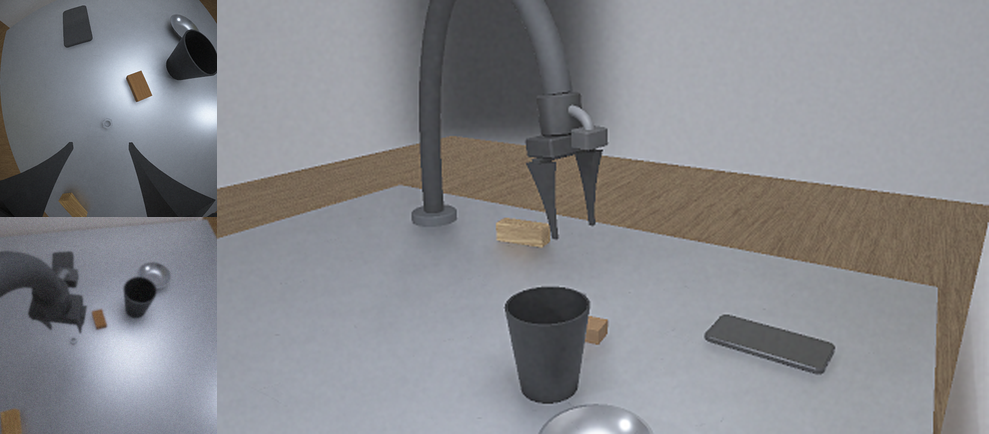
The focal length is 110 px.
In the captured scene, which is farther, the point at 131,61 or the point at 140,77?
the point at 131,61

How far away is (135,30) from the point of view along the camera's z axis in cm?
23.1

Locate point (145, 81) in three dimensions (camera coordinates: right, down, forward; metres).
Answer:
(0.074, -0.054, 0.210)

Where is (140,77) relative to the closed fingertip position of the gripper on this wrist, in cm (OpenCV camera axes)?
(7.3, -10.8, 8.0)

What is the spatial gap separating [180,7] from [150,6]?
0.14 m

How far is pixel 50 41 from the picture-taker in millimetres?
238

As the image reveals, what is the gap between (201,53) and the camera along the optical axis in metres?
0.16

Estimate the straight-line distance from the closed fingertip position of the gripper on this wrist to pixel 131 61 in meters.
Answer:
0.19

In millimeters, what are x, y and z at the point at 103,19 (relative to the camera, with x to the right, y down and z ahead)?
(-14, -240, 233)

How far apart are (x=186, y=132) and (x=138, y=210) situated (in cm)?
27.0

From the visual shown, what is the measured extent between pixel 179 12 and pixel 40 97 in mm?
512

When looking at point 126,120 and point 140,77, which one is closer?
point 140,77

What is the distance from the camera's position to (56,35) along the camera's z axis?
0.24 metres

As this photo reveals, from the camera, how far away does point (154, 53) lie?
0.753 ft

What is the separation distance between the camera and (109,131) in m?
0.23

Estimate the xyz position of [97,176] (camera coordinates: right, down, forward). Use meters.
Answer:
(-0.025, 0.164, 0.234)

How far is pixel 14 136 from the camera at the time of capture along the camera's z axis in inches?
9.55

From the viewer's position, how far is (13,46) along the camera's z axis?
0.24 meters

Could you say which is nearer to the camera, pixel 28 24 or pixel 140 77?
pixel 140 77

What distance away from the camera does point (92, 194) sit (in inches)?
9.25

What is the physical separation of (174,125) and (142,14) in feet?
1.03

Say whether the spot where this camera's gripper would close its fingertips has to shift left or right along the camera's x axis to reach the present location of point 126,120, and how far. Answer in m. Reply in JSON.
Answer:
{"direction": "right", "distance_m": 0.047}

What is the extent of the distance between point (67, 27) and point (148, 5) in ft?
0.85

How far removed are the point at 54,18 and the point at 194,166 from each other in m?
0.61
